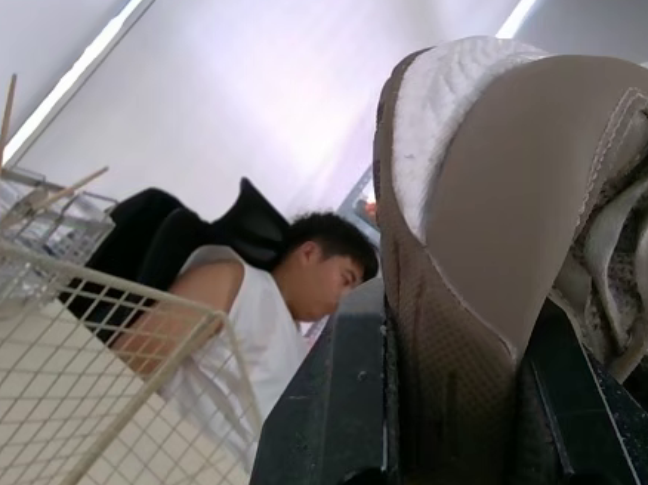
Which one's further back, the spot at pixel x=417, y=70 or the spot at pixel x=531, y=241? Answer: spot at pixel x=417, y=70
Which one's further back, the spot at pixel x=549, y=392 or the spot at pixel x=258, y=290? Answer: spot at pixel x=258, y=290
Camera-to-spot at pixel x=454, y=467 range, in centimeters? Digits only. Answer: 7.1
